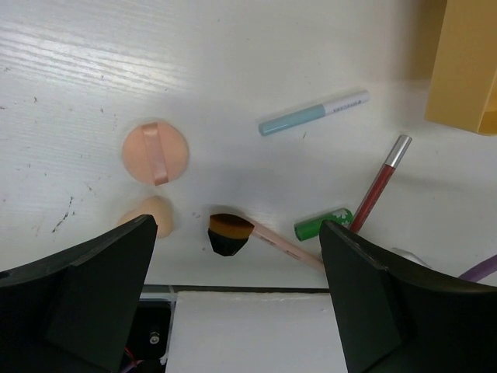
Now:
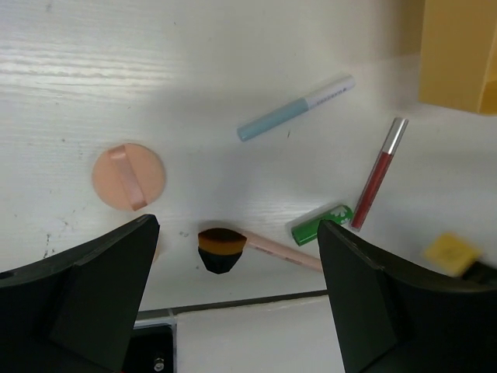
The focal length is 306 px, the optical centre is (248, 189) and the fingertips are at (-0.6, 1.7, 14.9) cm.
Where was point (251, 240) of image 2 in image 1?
[258, 229]
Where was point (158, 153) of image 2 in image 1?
[185, 135]
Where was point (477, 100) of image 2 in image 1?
[478, 122]
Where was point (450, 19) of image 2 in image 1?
[461, 49]
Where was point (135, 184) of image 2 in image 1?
[161, 161]
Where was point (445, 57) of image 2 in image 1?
[453, 82]
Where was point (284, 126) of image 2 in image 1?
[301, 127]
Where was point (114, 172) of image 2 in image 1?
[144, 146]
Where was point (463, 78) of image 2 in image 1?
[468, 101]
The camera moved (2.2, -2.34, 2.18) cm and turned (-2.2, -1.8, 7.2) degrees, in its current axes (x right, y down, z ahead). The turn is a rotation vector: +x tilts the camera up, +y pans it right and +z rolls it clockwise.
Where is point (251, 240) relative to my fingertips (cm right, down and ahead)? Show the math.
In image 1: (258, 229)
Lens distortion: small
With the camera's turn undone = (258, 229) rotated by (2.2, 1.8, -7.2) degrees = (272, 215)
Shift in y = 215 − 240 = -25 px
Pixels from centre = 215 − 189 = 26 px
Depth = (focal length × move down − pixels from centre × move ahead) ÷ shift = (306 × (-2.34) − 26 × 2.18) ÷ (-25) = (-716.04 − 56.68) ÷ (-25) = -772.72 ÷ (-25) = 30.9 cm
Right of the camera = (x − centre x) × depth ÷ focal length = (251 − 248) × 30.9 ÷ 306 = 0.3 cm
Down from the camera = (y − centre y) × depth ÷ focal length = (240 − 189) × 30.9 ÷ 306 = 5.1 cm
Offset = (right, down, depth) − fingertips = (0.3, 5.1, 30.9) − (-0.6, 1.7, 14.9) = (0.9, 3.4, 16.0) cm
Would the fingertips close on that exact spot? no
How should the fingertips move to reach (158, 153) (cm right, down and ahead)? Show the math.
In image 1: (185, 135)
Lens distortion: small
With the camera's turn undone = (185, 135) rotated by (2.2, 1.8, -7.2) degrees = (188, 131)
Shift in x = 188 − 158 = 30 px
Pixels from centre = 188 − 248 = -60 px
Depth = (focal length × move right − pixels from centre × move ahead) ÷ shift = (306 × 2.2 − (-60) × 2.18) ÷ 30 = (673.2 − (-130.8)) ÷ 30 = 804 ÷ 30 = 26.8 cm
Right of the camera = (x − centre x) × depth ÷ focal length = (158 − 248) × 26.8 ÷ 306 = -7.9 cm
Down from the camera = (y − centre y) × depth ÷ focal length = (153 − 189) × 26.8 ÷ 306 = -3.2 cm
Offset = (right, down, depth) − fingertips = (-7.9, -3.2, 26.8) − (-0.6, 1.7, 14.9) = (-7.3, -4.9, 11.9) cm
Would the fingertips close on that exact spot? no
